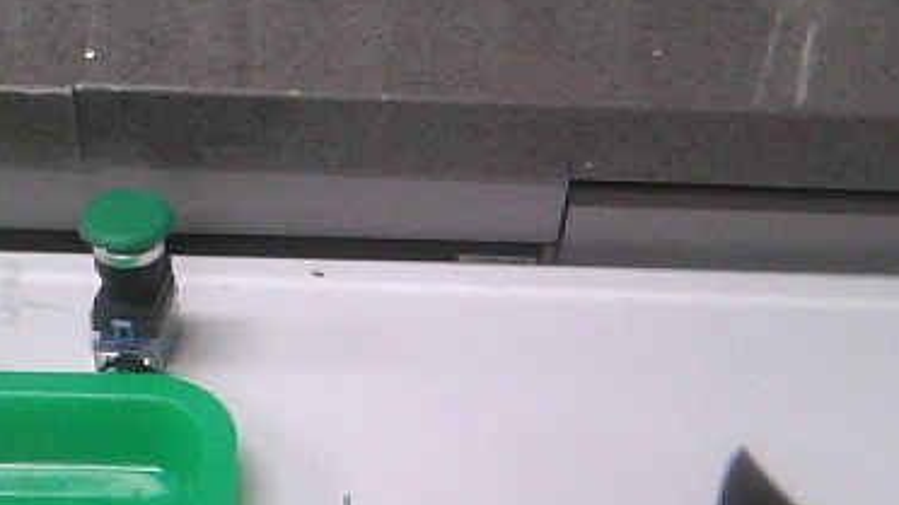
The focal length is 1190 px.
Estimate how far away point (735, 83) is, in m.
0.537
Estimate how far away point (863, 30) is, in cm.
57.7
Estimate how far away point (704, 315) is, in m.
0.554
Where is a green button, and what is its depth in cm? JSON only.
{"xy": [124, 218], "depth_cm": 47.9}
